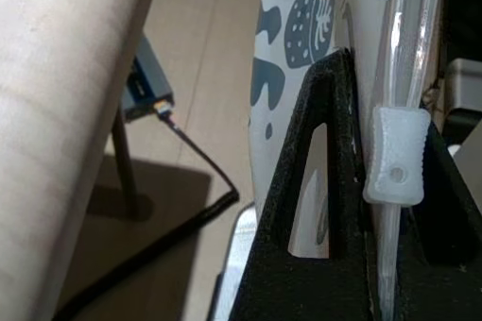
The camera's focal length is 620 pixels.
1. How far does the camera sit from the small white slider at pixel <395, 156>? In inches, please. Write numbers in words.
Four inches.
